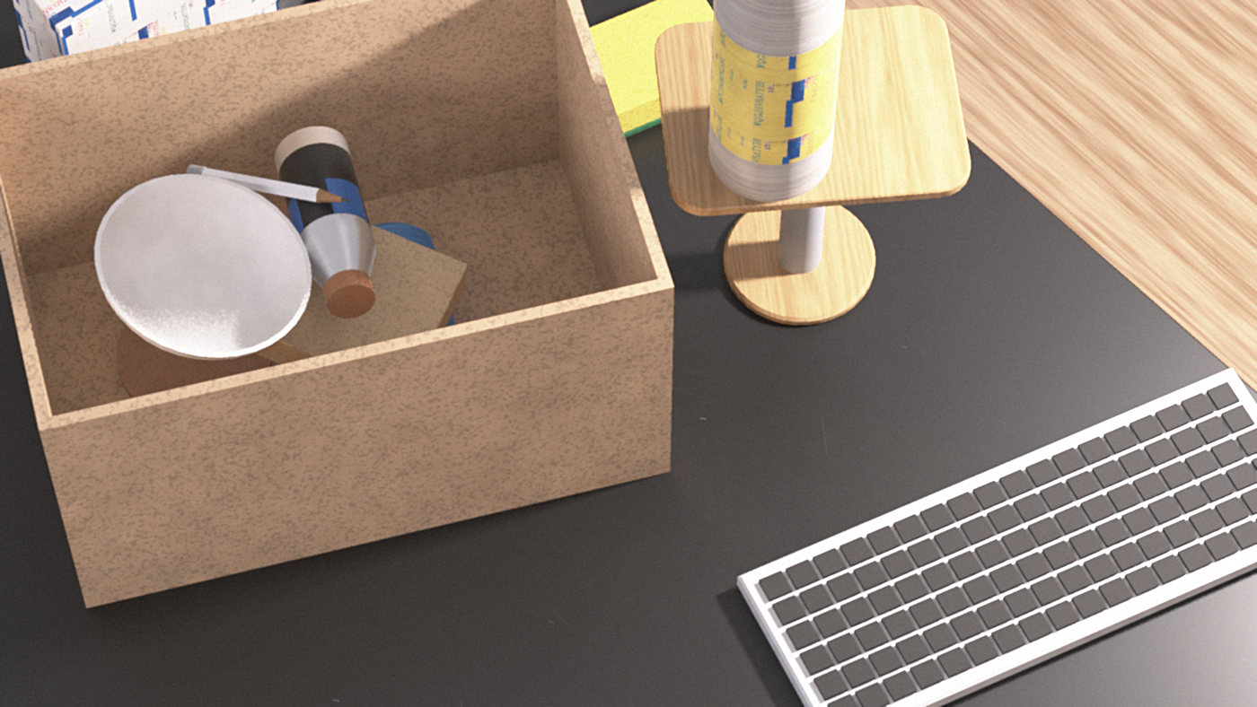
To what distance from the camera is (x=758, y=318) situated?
95.70 inches

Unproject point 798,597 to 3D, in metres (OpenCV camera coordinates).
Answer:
(0.106, 0.153, 2.306)

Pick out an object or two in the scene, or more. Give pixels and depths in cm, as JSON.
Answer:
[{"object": "bowl", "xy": [202, 266], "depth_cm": 227.0}, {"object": "pencil", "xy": [269, 186], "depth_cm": 228.1}]

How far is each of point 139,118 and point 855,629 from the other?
0.553 meters

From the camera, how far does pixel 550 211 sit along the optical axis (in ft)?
8.108

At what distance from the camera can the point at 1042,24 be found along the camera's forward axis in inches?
132.16

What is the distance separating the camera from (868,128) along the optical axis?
229.1 centimetres

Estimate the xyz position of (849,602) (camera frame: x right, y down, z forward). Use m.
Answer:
(0.138, 0.155, 2.301)

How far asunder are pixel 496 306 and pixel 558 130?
0.423 feet

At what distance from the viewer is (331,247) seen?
2.254 m

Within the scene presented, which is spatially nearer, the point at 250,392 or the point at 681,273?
the point at 250,392

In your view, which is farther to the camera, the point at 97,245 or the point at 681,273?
the point at 681,273

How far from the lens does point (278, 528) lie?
90.44 inches

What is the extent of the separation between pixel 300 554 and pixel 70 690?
167 mm

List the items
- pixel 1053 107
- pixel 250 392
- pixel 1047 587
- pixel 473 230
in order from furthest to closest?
pixel 1053 107 → pixel 473 230 → pixel 1047 587 → pixel 250 392

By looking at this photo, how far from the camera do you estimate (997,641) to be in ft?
7.502

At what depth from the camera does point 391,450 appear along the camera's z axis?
225.5cm

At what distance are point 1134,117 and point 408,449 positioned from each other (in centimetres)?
122.8
